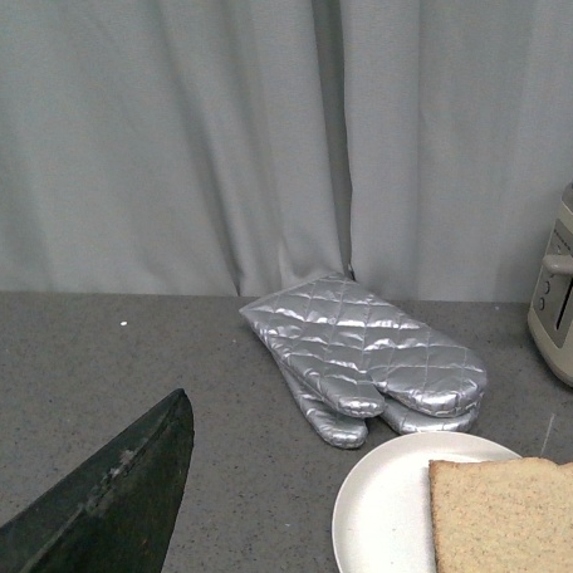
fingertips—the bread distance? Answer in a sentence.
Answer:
I estimate 12.9 in.
